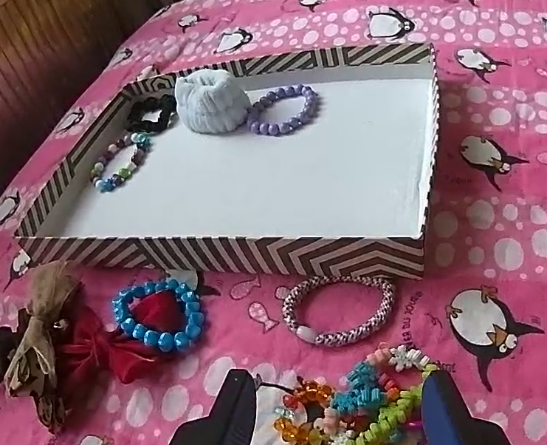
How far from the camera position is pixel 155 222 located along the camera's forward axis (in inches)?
13.77

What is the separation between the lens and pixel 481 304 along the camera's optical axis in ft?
0.74

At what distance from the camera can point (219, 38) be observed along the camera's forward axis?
1.829 ft

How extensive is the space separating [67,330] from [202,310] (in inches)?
3.88

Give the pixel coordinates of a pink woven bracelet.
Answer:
(339, 310)

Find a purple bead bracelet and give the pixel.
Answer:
(285, 108)

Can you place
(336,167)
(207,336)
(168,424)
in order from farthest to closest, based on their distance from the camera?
(336,167) > (207,336) > (168,424)

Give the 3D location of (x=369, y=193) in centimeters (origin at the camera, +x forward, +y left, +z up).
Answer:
(30.4, -6.5, 2.0)

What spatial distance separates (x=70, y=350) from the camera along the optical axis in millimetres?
267

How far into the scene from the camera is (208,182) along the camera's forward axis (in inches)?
14.32

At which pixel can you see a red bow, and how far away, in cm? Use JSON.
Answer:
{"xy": [121, 348], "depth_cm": 25.8}

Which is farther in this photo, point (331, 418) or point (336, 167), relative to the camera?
point (336, 167)

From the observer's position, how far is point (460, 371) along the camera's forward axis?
0.670ft

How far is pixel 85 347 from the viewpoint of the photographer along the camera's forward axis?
26.8 cm

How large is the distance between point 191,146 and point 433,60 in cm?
22.2

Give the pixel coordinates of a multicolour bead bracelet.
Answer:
[121, 164]

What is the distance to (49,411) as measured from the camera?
234mm

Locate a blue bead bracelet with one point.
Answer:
(159, 316)

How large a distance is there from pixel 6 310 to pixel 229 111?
0.26m

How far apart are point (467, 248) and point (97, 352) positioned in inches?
9.30

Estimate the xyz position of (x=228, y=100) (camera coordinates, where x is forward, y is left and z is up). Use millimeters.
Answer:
(382, 40, 105)

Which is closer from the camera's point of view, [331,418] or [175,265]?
[331,418]

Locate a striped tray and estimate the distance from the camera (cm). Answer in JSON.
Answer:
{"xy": [217, 256], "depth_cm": 27.4}
